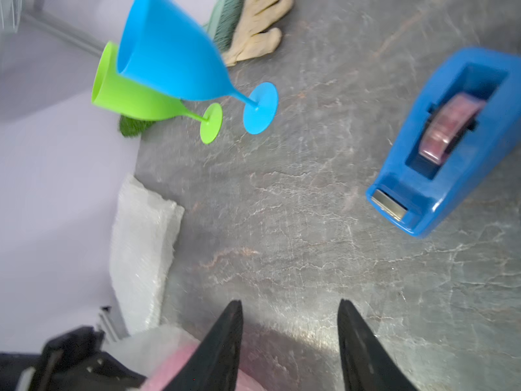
In the camera image, which way does the gripper travel when it goes straight from the blue tape dispenser near (458, 142) over to the glove near (257, 36): right or left?
(A) left
(B) right
-> A
Printing this photo line by line beginning at the top, would the glove near (257, 36) start printing earlier than the blue tape dispenser near (458, 142)?
(A) no
(B) yes
-> B
To stretch a string straight from the camera to one object, which needs the longer string, the blue tape dispenser near (458, 142) or the glove near (257, 36)?
(A) the blue tape dispenser
(B) the glove
-> B
Working right-to-left across the frame, which of the blue tape dispenser near (458, 142) and the glove near (257, 36) gets handled last, the glove near (257, 36) or the blue tape dispenser near (458, 142)?
(A) the glove
(B) the blue tape dispenser
-> A
